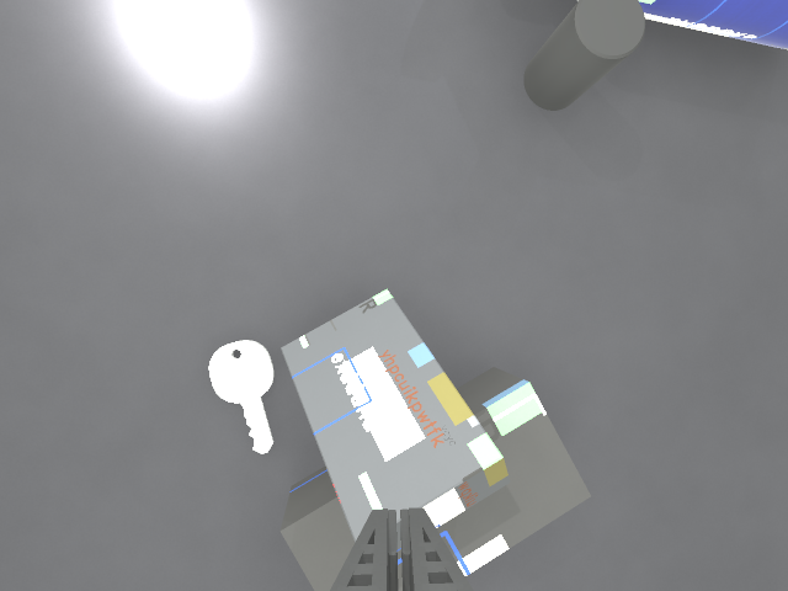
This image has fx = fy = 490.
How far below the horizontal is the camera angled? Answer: Approximately 83 deg.
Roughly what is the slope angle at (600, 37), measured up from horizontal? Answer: Approximately 0 deg.
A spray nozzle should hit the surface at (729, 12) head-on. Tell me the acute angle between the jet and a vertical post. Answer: Approximately 86 deg.
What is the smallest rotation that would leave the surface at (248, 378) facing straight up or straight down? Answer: Approximately 0 deg.
